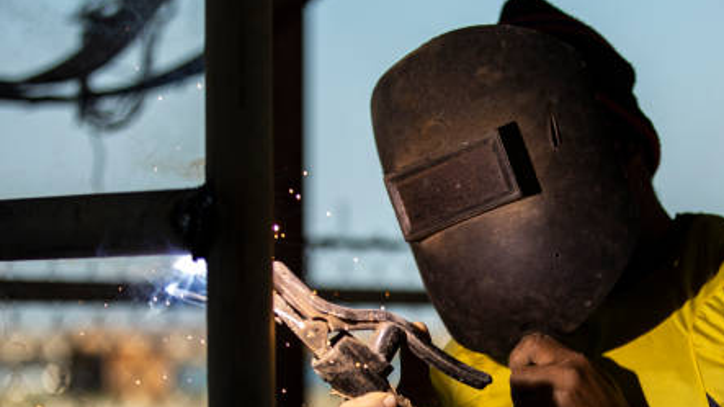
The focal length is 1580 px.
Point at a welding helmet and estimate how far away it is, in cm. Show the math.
Pixel: (505, 182)
Edges: (466, 28), (548, 332)
Size in the image = sqrt((548 - 466)**2 + (332 - 28)**2) = 315 px
Actual size ~ 28.6 cm
Distance = focal length * actual size / size in the image = 1580 * 28.6 / 315 = 143.5 cm
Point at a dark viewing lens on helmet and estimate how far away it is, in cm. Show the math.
Pixel: (463, 183)
Edges: (396, 211), (527, 156)
Size in the image = sqrt((527 - 396)**2 + (211 - 156)**2) = 142 px
Actual size ~ 12.7 cm
Distance = focal length * actual size / size in the image = 1580 * 12.7 / 142 = 141.3 cm
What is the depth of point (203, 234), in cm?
121.7
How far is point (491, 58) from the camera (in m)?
1.44
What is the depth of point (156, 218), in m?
1.23
